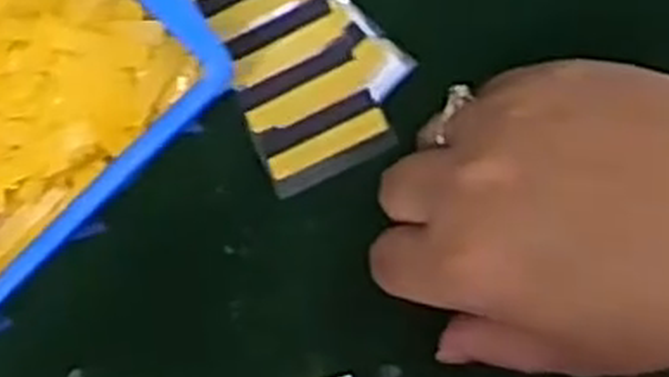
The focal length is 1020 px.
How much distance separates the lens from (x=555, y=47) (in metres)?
0.40

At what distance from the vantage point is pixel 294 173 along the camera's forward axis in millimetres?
334

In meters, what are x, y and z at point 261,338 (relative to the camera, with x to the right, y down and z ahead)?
(-0.024, 0.050, 0.341)

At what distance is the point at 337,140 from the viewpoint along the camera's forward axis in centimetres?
33.5

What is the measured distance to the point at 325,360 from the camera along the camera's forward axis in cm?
34.0

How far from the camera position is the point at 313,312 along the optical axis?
0.34 m

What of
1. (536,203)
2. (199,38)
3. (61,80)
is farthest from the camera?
(61,80)

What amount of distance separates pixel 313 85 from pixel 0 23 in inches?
3.97

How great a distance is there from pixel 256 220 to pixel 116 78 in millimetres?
68

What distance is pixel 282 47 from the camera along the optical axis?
0.33 meters

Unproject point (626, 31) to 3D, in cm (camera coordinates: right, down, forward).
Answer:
(10.4, -5.6, 37.7)

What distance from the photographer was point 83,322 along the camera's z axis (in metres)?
0.35

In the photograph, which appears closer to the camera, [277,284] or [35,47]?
[35,47]

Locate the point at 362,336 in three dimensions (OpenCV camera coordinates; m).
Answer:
(0.009, 0.049, 0.339)

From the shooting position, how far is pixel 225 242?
34.1 centimetres

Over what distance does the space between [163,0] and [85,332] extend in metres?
0.13

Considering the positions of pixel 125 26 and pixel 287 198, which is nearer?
pixel 125 26

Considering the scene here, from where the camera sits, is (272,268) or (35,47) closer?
(35,47)

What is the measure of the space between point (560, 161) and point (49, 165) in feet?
0.51

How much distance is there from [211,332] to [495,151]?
13.2 centimetres

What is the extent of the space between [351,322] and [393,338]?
0.57 inches

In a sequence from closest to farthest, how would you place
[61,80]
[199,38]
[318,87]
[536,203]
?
[536,203] < [199,38] < [61,80] < [318,87]

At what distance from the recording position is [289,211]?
337mm
